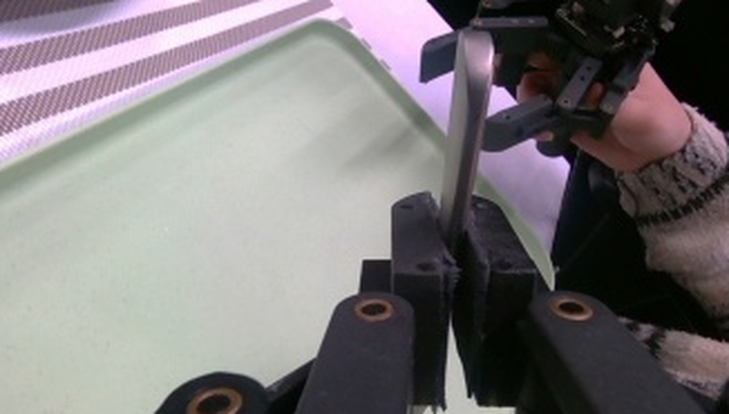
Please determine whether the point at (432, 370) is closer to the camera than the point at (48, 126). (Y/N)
Y
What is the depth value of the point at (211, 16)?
Roughly 29.7 cm from the viewpoint.
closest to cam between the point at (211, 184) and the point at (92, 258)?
It's the point at (92, 258).
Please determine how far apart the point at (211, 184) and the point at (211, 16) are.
Best guess: 12.4 cm.
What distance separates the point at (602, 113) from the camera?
24.8 cm.
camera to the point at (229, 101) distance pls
I'd estimate 26.6 cm.
